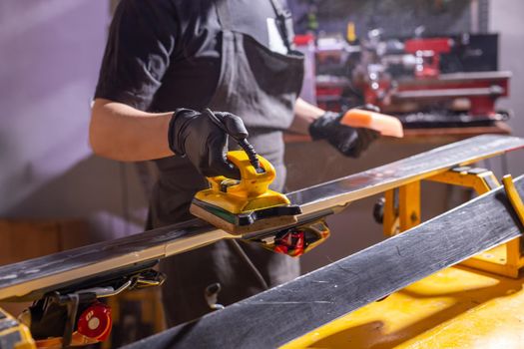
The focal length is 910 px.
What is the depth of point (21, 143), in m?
3.086
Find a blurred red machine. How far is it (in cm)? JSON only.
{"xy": [413, 78], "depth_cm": 297.4}
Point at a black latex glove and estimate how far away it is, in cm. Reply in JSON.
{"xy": [205, 141], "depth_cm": 151.1}
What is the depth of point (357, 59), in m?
2.810
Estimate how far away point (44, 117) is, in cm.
308.6
